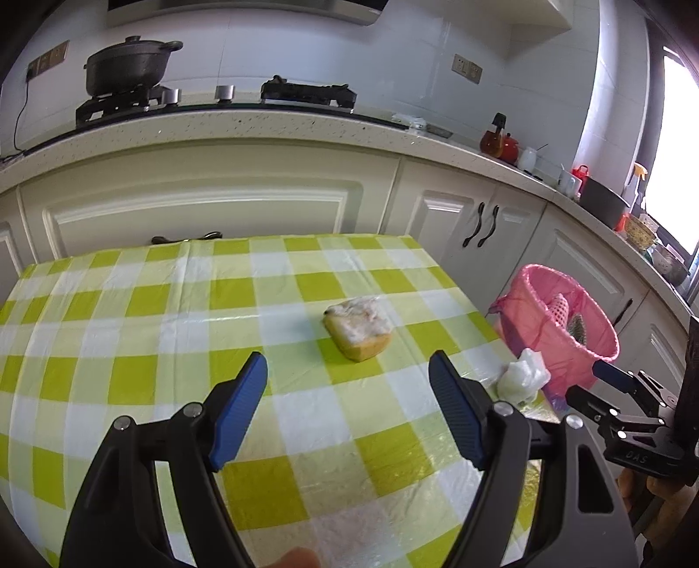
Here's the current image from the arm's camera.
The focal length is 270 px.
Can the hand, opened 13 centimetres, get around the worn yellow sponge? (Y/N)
Y.
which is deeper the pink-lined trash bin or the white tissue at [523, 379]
pink-lined trash bin
